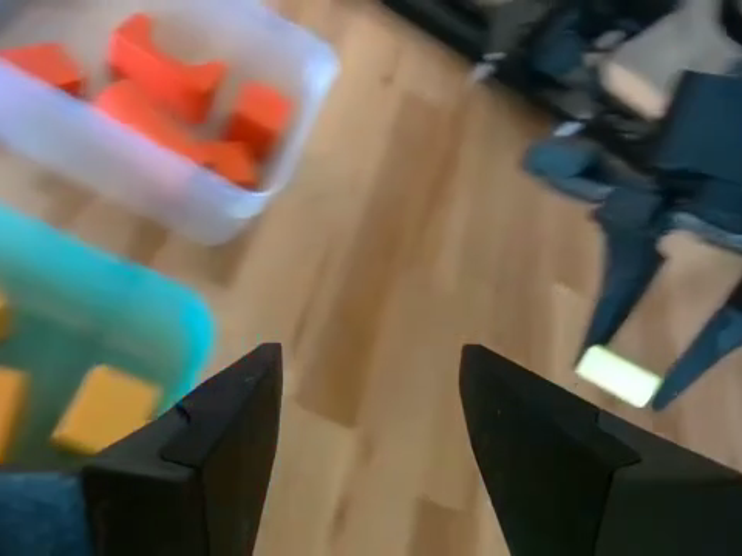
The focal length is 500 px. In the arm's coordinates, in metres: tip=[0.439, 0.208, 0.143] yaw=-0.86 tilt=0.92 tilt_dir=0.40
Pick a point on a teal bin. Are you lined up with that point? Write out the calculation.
Teal bin: pixel (39, 278)
Where the gripper would land if it went straight down: (232, 471)
Offset right in the image ~ -0.098 m
Offset up in the image ~ 0.071 m
Image right, in the arm's axes = (cos(yaw), sin(yaw)) = (cos(-0.86), sin(-0.86)) = (0.652, -0.758)
Image up, in the arm's axes = (-sin(yaw), cos(yaw)) = (0.758, 0.652)
Move = offset right * image right + offset up * image up = -0.098 * (0.652, -0.758) + 0.071 * (0.758, 0.652) = (-0.010, 0.121) m
Target = tip + move = (0.439, 0.208) + (-0.010, 0.121) = (0.429, 0.329) m
Distance to move = sqrt((-0.010)**2 + 0.121**2) = 0.121 m
Lined up (within 0.02 m)? 0.121 >= 0.02, so no
